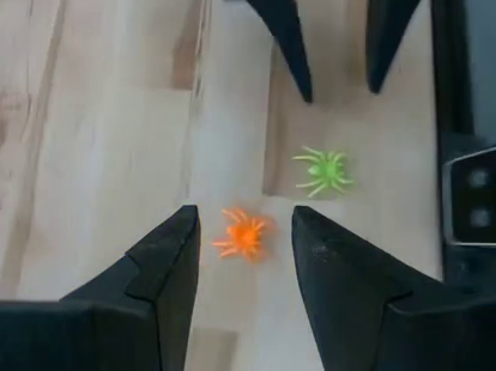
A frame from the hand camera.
If the wrist camera were aimed at the orange spider located at (242, 243), which way should it pan to aim at the light green spider located at (327, 165), right or left? Return JSON.
Answer: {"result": "right"}
A bar sliding in from the left side of the image would reach which one last, the orange spider located at (242, 243) or the light green spider located at (327, 165)? Return JSON.
Answer: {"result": "the light green spider"}
If a scanner read this picture from top to bottom, which of the light green spider located at (327, 165) or the orange spider located at (242, 243) would get scanned first? Return JSON.
Answer: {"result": "the light green spider"}
